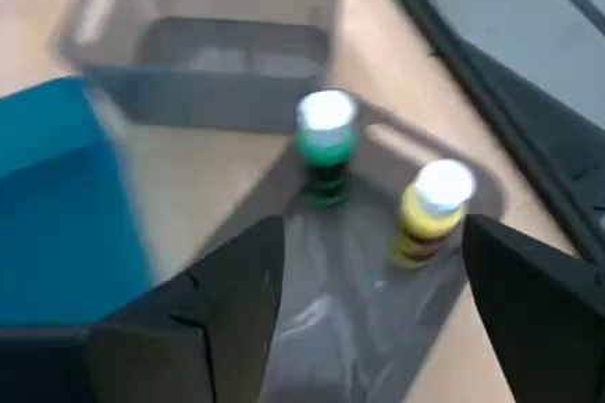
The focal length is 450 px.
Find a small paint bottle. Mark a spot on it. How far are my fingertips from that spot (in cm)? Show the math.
Where the fingertips would meet: pixel (372, 229), depth ≈ 10.9 cm
Small paint bottle: pixel (436, 196), depth ≈ 23.1 cm
Forward = object depth - fingertip depth = 23.1 - 10.9 = 12.2 cm
Right of the fingertips ≈ 4.5 cm
Down from the fingertips ≈ 0.4 cm
Total distance = √(forward² + right² + down²) = √(12.2² + 4.5² + 0.4²) = 13.0 cm
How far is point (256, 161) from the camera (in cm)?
36.2
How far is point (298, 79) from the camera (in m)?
0.304
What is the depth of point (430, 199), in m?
0.231
